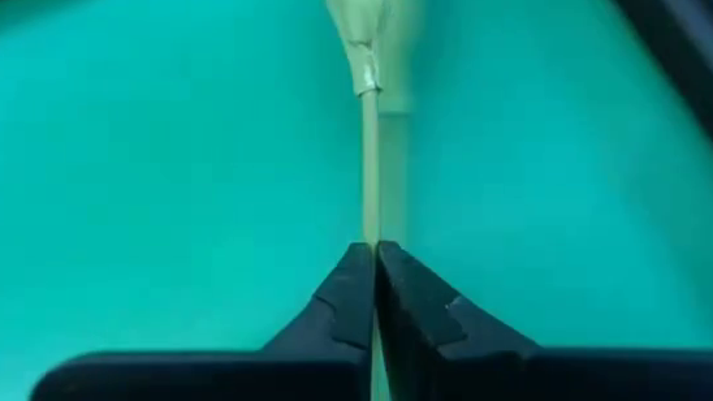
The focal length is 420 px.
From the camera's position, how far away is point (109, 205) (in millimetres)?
171

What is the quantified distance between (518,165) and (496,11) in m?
0.064

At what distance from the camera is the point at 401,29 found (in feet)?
0.551

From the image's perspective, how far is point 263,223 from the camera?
15.9 cm

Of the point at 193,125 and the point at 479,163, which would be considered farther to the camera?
the point at 193,125

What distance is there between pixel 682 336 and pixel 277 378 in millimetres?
146

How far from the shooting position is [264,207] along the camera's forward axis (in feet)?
0.527

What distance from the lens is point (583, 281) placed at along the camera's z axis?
5.51 inches

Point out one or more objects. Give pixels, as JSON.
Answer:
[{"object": "stem", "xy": [370, 169]}]

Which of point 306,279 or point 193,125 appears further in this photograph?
point 193,125

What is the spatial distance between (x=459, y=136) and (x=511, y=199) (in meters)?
0.029

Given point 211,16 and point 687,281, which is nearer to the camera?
point 687,281

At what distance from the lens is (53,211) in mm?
174

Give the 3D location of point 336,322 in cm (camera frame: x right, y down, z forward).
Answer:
(-0.3, 1.8, 6.4)

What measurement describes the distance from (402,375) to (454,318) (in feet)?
0.077

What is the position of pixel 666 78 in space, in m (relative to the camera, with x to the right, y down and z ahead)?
(0.109, -0.043, 0.151)

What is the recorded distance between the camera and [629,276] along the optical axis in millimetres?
138

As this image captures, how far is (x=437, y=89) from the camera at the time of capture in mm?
161
